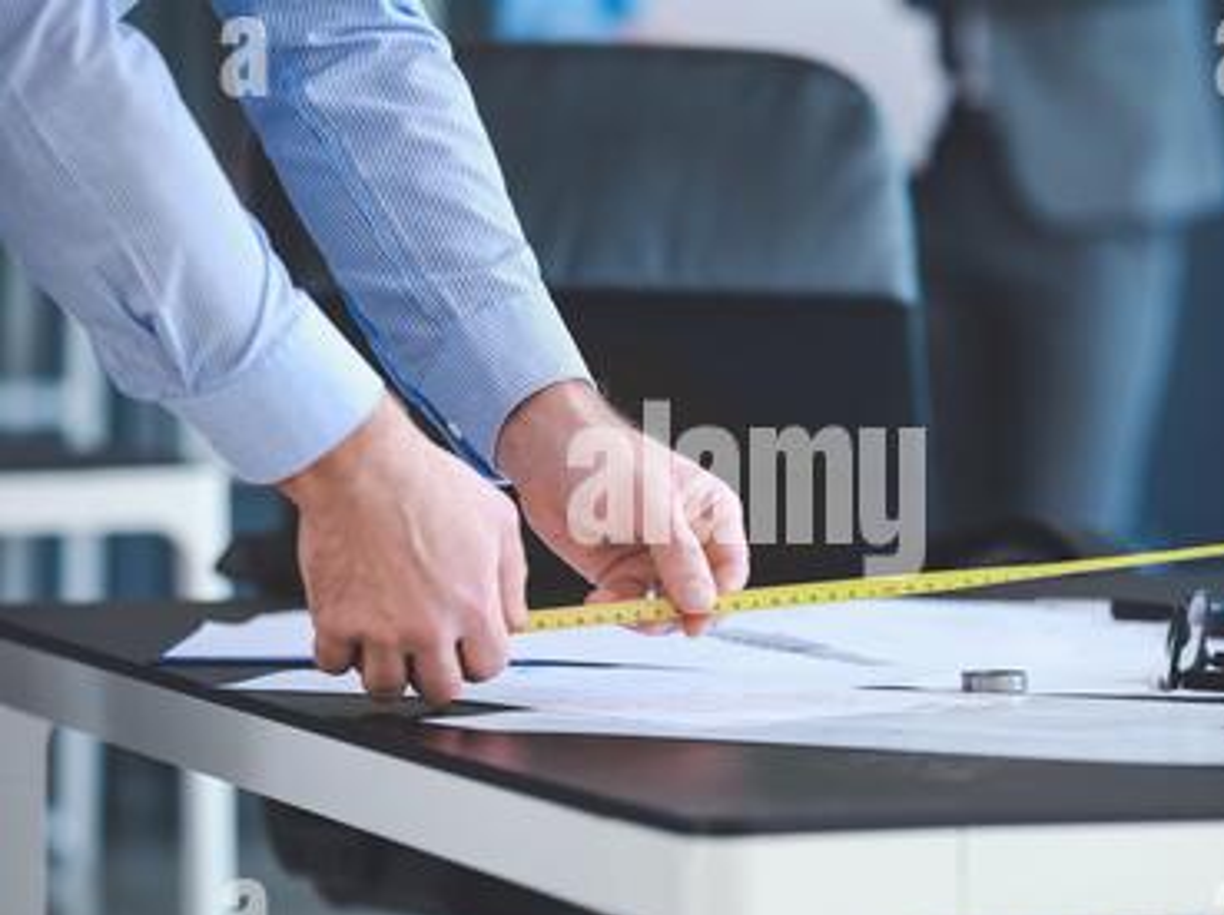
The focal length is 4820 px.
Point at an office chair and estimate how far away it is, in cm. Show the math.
Position in the image: (668, 306)
Opposite edges: (429, 910), (774, 61)
Apparent size = sqrt((774 - 429)**2 + (910 - 61)**2) = 916 px
Real size ~ 79.4 cm
Distance = focal length * real size / apparent size = 4820 * 79.4 / 916 = 417.8 cm
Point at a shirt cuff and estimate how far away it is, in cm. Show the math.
Position in the image: (286, 402)
Opposite edges: (213, 445), (359, 359)
Apparent size = sqrt((359 - 213)**2 + (445 - 359)**2) = 169 px
Real size ~ 9.4 cm
Distance = focal length * real size / apparent size = 4820 * 9.4 / 169 = 268.1 cm
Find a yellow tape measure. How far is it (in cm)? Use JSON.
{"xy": [884, 585], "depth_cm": 286.8}
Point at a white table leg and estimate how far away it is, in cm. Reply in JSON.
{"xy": [204, 793], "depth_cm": 461.8}
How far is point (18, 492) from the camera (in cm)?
491.0
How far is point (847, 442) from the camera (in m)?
4.08
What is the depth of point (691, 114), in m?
4.25
